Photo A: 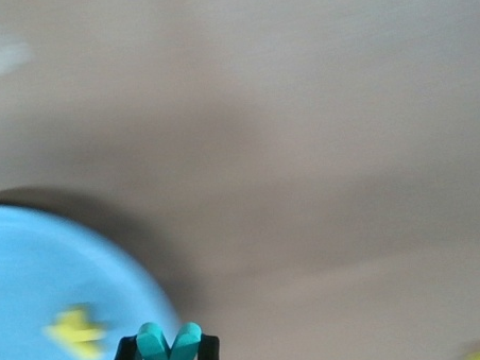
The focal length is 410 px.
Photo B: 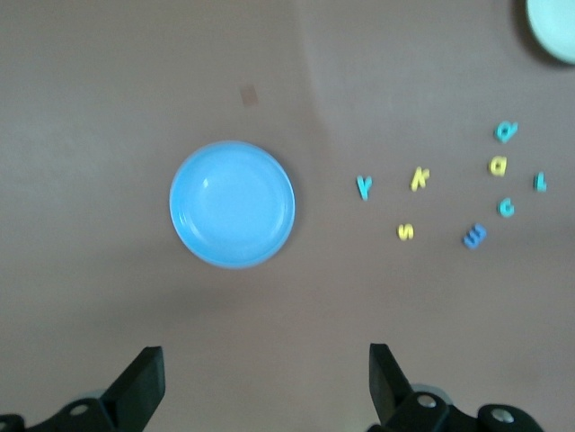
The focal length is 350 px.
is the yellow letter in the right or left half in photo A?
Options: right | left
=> left
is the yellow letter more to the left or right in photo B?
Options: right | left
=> right
